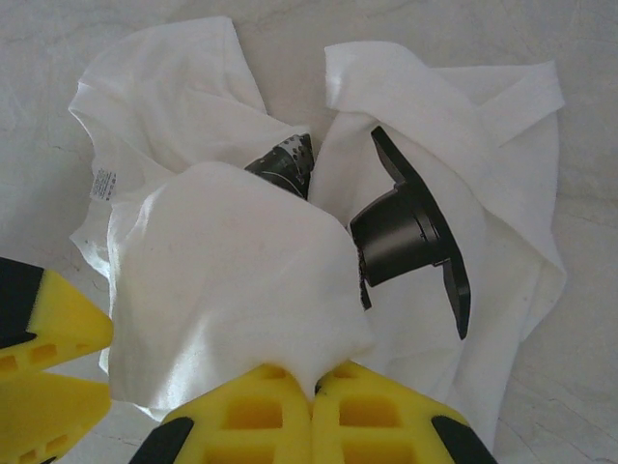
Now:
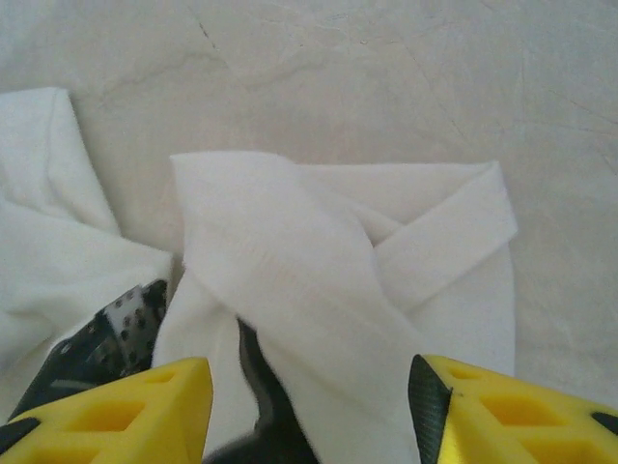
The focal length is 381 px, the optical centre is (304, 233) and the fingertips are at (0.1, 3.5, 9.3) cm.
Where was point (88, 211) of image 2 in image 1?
[248, 99]
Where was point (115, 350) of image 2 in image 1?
[292, 163]
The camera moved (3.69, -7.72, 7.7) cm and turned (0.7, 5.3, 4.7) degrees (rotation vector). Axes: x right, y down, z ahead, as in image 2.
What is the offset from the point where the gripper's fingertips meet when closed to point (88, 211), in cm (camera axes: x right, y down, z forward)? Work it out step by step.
Same point in image 1: (248, 99)
Lens distortion: small
Corrected for the turn = (248, 99) rotated by (-0.7, -5.3, -4.7) degrees = (201, 108)
Disparity in x = 201 - 88 = 113 px
Pixels from centre = 201 - 304 = -103 px
Depth = (focal length * move right - pixels from centre * move ahead) / disparity = (381 * 3.69 - (-103) * 7.7) / 113 = (1405.89 - (-793.1)) / 113 = 2198.99 / 113 = 19.5 cm
Right of the camera = (x - centre x) * depth / focal length = (88 - 304) * 19.5 / 381 = -11.1 cm
Down from the camera = (y - centre y) * depth / focal length = (211 - 233) * 19.5 / 381 = -1.1 cm
Offset = (right, down, depth) - fingertips = (-11.1, -1.1, 19.5) - (0.1, 3.5, 9.3) = (-11.2, -4.6, 10.2) cm
If I closed now, would that point be between the fingertips? no
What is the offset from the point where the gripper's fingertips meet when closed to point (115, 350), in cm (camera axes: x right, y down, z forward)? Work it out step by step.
Same point in image 1: (292, 163)
Lens distortion: small
Corrected for the turn = (292, 163) rotated by (-0.7, -5.3, -4.7) degrees = (251, 170)
Disparity in y = 170 - 350 = -180 px
Pixels from centre = 170 - 233 = -63 px
Depth = (focal length * move down - pixels from centre * move ahead) / disparity = (381 * (-7.72) - (-63) * 7.7) / (-180) = (-2941.32 - (-485.1)) / (-180) = -2456.22 / (-180) = 13.6 cm
Right of the camera = (x - centre x) * depth / focal length = (115 - 304) * 13.6 / 381 = -6.7 cm
Down from the camera = (y - centre y) * depth / focal length = (350 - 233) * 13.6 / 381 = 4.2 cm
Offset = (right, down, depth) - fingertips = (-6.7, 4.2, 13.6) - (0.1, 3.5, 9.3) = (-6.8, 0.7, 4.3) cm
If I closed now, would that point be between the fingertips? no
